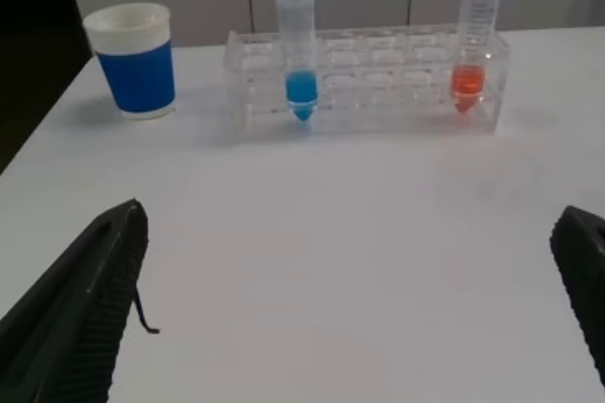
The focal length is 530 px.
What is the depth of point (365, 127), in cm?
48.2
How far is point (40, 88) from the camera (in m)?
2.46
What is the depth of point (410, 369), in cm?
29.2
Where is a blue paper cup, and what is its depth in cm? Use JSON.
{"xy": [138, 61], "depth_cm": 48.1}
